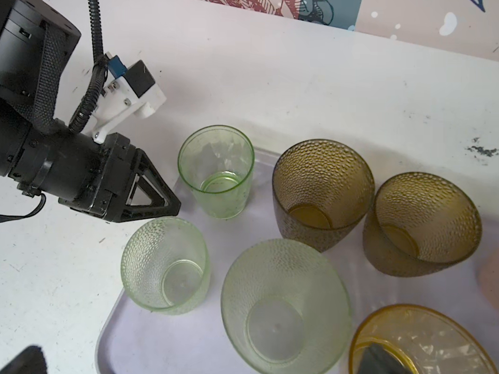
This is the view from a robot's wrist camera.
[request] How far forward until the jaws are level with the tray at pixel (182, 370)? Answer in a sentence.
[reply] The approach depth from the fingertips to the tray at pixel (182, 370) is about 123 mm.
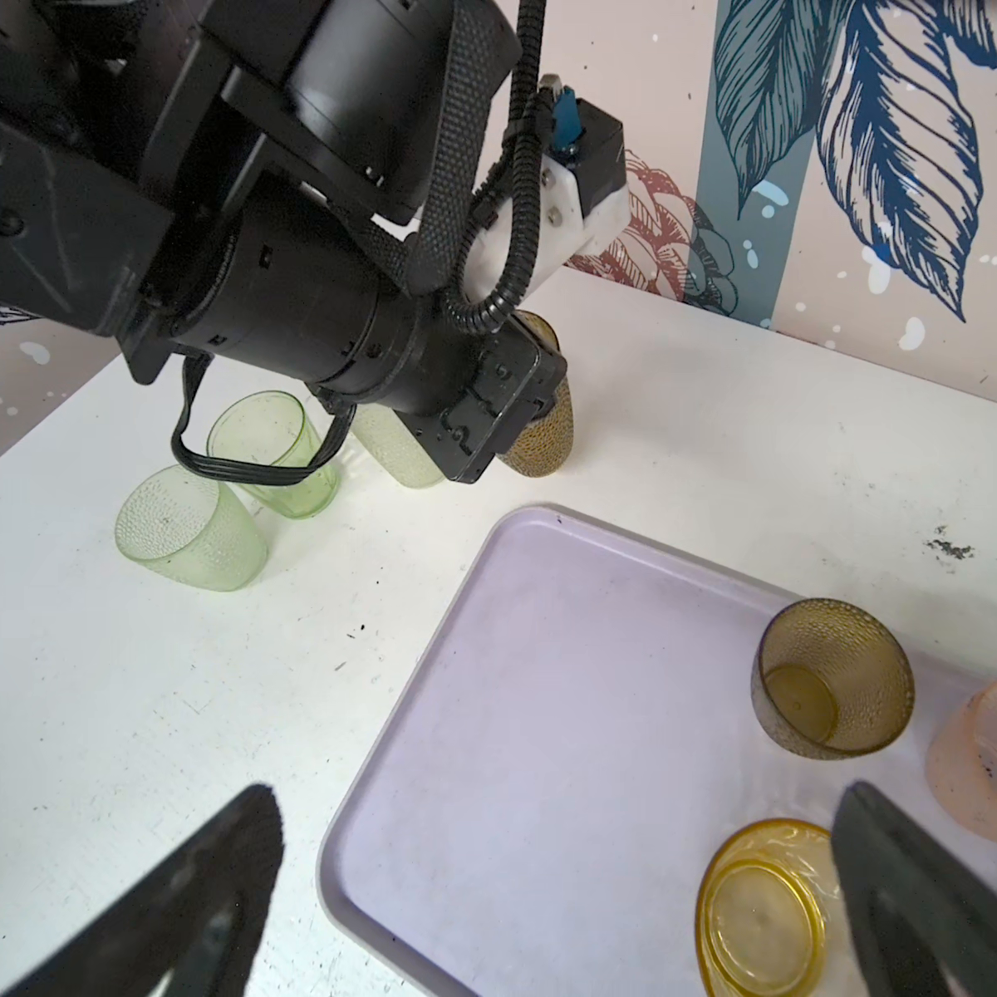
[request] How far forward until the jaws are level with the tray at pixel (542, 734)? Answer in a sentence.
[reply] The approach depth from the fingertips to the tray at pixel (542, 734) is about 192 mm.
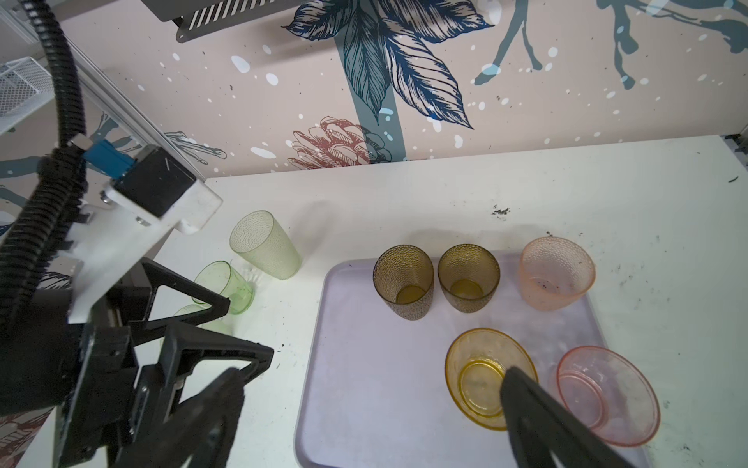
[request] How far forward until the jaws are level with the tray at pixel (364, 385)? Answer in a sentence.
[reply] The approach depth from the fingertips to the tray at pixel (364, 385) is about 170 mm.
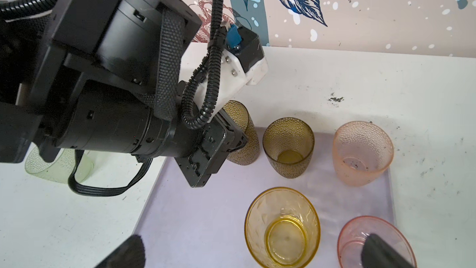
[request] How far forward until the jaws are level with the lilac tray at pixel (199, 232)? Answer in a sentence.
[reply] The approach depth from the fingertips to the lilac tray at pixel (199, 232) is about 172 mm.
